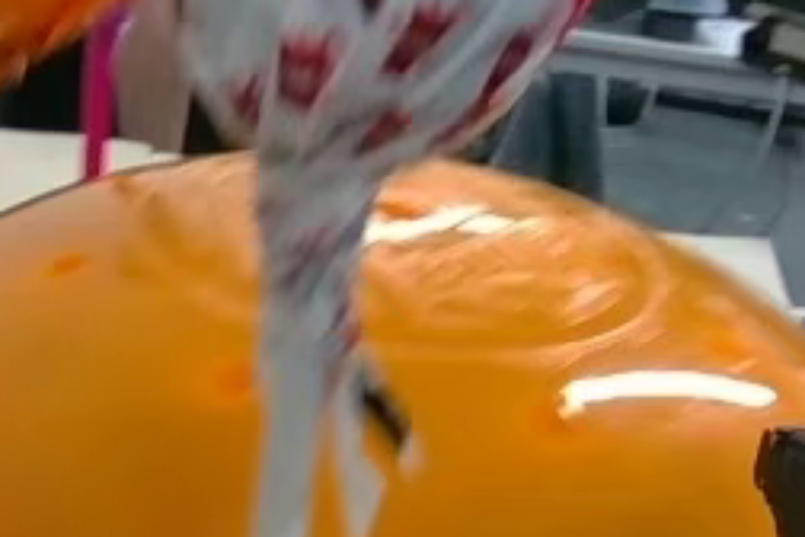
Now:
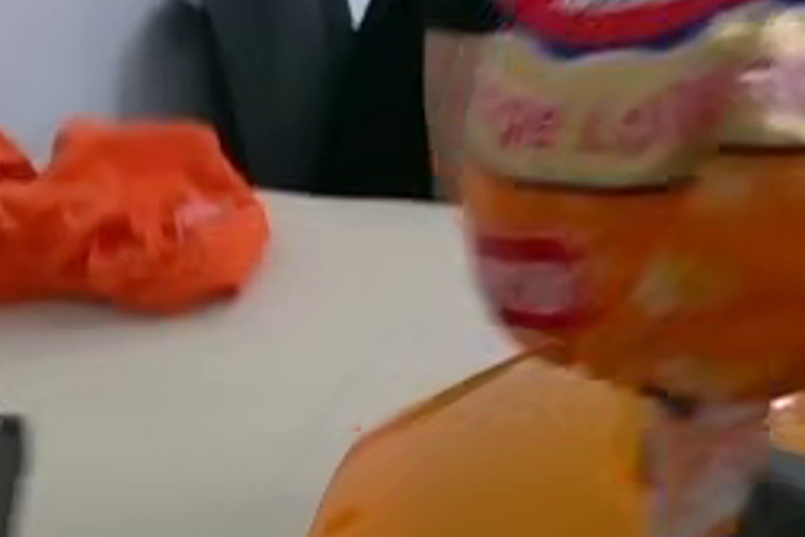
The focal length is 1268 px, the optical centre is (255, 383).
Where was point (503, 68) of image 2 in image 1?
moved
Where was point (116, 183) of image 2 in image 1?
out of view
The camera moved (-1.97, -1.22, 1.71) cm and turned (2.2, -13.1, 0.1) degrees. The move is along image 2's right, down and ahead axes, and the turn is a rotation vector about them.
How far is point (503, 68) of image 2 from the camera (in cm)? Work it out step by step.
In image 1: it moved, so can't triangulate
Estimated depth ≈ 9.3 cm
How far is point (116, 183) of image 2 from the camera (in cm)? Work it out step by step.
In image 1: out of view, so can't triangulate
Estimated depth ≈ 73.9 cm
